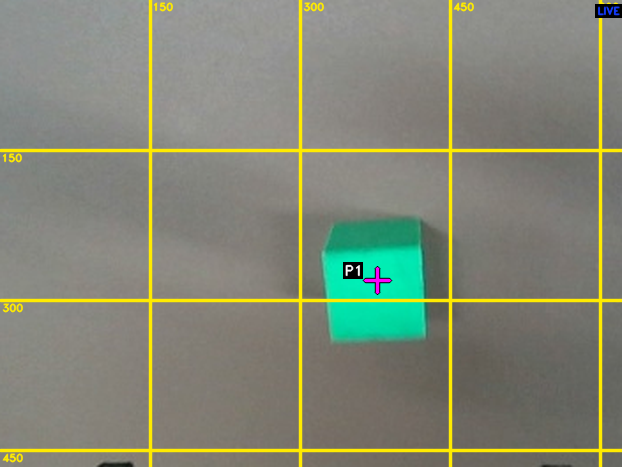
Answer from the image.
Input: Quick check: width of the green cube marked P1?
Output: 33 mm
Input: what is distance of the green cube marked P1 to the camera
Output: 226 mm
